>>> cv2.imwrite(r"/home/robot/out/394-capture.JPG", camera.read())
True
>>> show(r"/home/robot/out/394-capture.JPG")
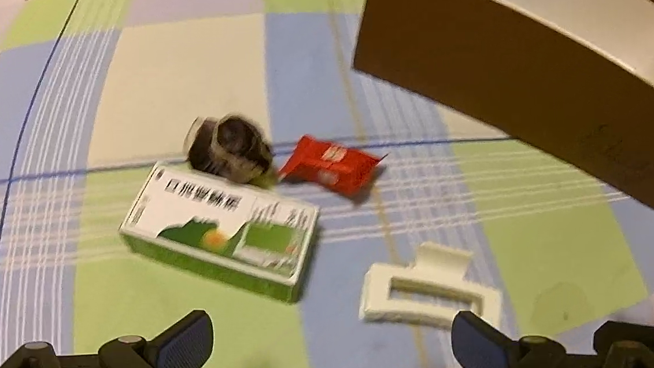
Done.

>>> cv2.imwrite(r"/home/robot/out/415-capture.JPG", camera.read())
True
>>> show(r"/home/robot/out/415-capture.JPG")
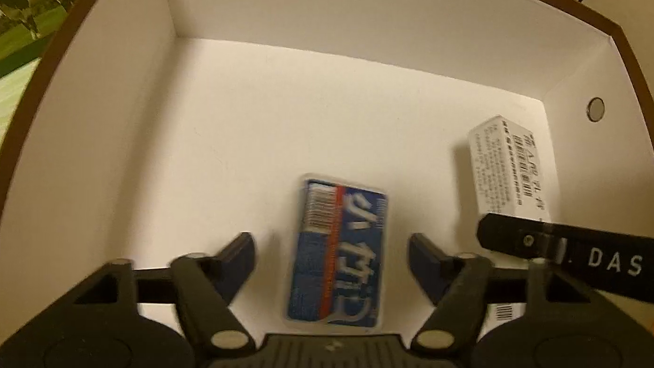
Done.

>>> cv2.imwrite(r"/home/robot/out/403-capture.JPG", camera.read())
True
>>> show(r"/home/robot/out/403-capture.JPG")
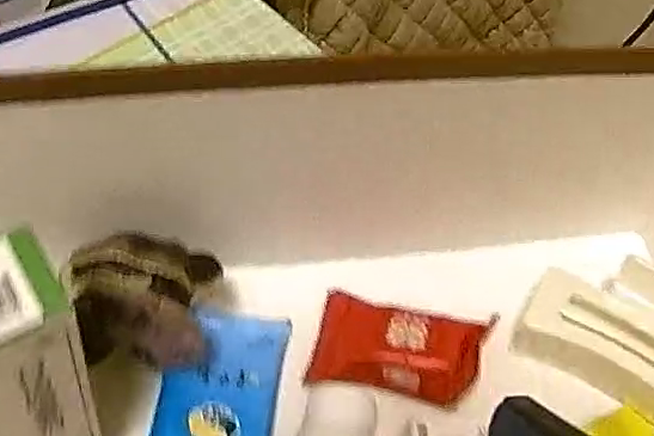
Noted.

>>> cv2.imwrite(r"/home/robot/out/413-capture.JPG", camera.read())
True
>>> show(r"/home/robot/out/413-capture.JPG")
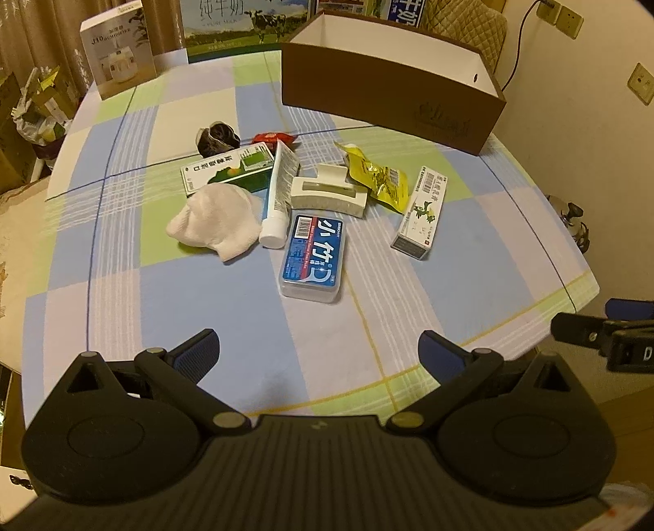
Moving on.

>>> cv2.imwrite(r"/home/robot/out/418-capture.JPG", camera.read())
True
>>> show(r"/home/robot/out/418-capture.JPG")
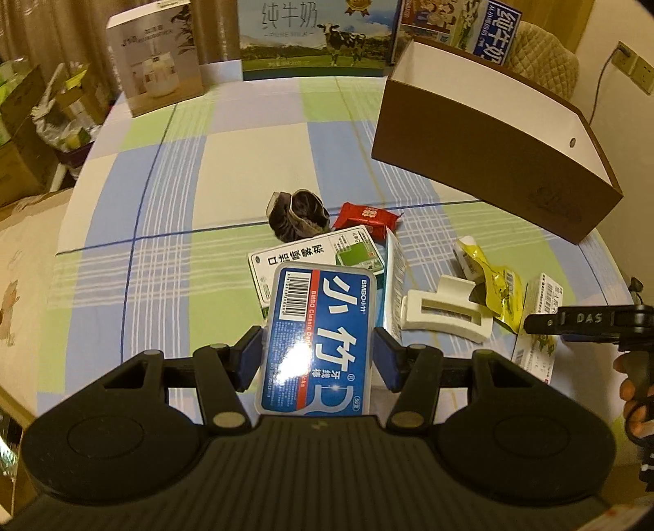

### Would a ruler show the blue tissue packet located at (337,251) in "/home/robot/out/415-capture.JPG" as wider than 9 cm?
No

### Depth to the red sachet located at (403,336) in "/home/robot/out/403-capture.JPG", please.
Seen from the camera, the red sachet located at (403,336) in "/home/robot/out/403-capture.JPG" lies at a depth of 31.5 cm.

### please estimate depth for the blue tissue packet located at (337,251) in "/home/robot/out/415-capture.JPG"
The blue tissue packet located at (337,251) in "/home/robot/out/415-capture.JPG" has a depth from the camera of 17.8 cm.

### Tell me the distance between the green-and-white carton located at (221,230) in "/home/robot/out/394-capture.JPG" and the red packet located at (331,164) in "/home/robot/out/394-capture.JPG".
The distance of the green-and-white carton located at (221,230) in "/home/robot/out/394-capture.JPG" from the red packet located at (331,164) in "/home/robot/out/394-capture.JPG" is about 8.8 cm.

